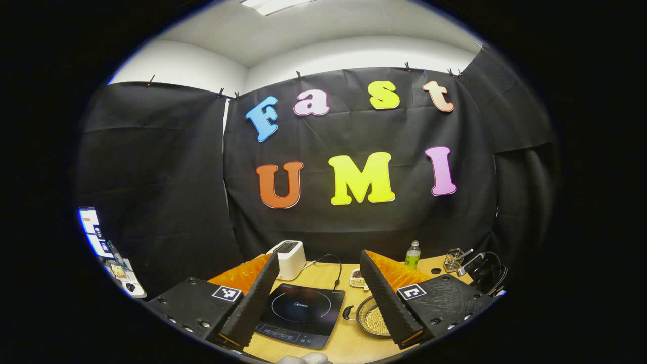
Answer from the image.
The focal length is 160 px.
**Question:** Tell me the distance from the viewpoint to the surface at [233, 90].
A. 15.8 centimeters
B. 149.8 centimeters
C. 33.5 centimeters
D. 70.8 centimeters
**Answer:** B

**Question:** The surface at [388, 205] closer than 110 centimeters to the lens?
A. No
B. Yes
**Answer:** B

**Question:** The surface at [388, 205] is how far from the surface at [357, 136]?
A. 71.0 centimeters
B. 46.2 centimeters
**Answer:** B

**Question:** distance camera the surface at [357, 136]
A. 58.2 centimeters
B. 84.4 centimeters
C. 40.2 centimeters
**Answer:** B

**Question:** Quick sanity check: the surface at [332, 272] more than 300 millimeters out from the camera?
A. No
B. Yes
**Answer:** B

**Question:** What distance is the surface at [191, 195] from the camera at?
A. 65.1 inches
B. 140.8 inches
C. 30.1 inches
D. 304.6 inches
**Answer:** C

